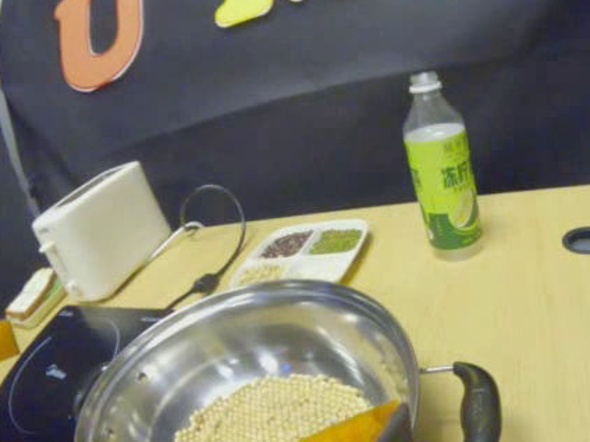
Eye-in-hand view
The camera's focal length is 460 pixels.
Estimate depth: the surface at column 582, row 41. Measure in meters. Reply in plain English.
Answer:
The estimated depth of the surface at column 582, row 41 from the camera is 0.518 m.
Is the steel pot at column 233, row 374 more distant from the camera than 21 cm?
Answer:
yes
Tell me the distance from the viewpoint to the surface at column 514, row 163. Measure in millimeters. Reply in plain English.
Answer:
Seen from the camera, the surface at column 514, row 163 lies at a depth of 655 mm.
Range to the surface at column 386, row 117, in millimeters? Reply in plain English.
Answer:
The distance from the camera to the surface at column 386, row 117 is 712 mm.
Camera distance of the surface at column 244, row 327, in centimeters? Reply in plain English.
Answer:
The surface at column 244, row 327 lies at roughly 37.5 cm from the camera.
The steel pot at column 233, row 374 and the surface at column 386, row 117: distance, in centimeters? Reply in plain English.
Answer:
The distance separating the steel pot at column 233, row 374 and the surface at column 386, row 117 is roughly 52.3 cm.
